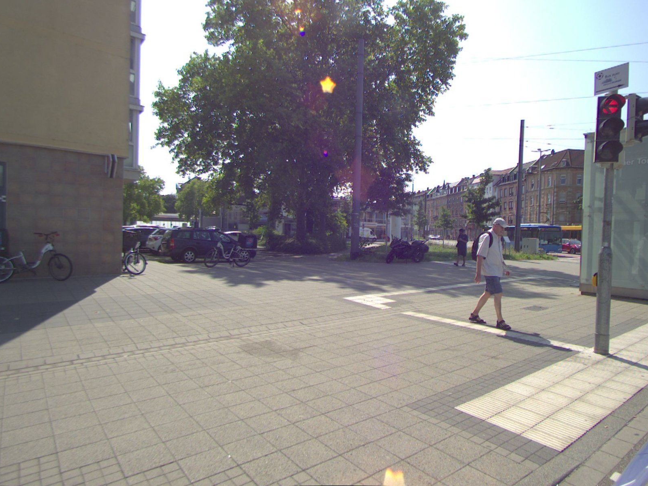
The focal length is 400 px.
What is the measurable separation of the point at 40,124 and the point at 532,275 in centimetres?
1611

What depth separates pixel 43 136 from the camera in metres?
10.5

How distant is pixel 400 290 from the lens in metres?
10.3

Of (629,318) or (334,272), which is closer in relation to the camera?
(629,318)

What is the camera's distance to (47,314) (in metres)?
6.80

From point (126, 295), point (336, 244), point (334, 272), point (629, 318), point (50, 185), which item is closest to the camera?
point (629, 318)

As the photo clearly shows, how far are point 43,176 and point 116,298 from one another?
475 centimetres

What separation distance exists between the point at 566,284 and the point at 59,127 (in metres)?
15.2

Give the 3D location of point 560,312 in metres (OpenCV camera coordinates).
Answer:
(4.70, 1.32, 7.82)

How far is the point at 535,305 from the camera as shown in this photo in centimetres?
858

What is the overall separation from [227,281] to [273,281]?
119cm

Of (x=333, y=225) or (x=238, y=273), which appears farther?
(x=333, y=225)

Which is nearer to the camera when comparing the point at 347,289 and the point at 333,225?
the point at 347,289

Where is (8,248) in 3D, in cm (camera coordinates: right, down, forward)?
(-755, 13, 995)

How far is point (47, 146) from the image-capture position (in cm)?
1066

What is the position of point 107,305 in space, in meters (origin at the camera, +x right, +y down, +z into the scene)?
(-3.99, 1.10, 7.60)

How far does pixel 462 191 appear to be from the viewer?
27.0 metres

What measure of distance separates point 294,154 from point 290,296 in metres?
11.4

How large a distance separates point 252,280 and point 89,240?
457 cm

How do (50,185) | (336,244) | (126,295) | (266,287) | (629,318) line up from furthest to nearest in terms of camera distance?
(336,244)
(50,185)
(266,287)
(126,295)
(629,318)

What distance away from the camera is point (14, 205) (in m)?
10.3

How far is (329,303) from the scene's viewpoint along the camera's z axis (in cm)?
842

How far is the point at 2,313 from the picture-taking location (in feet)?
22.6
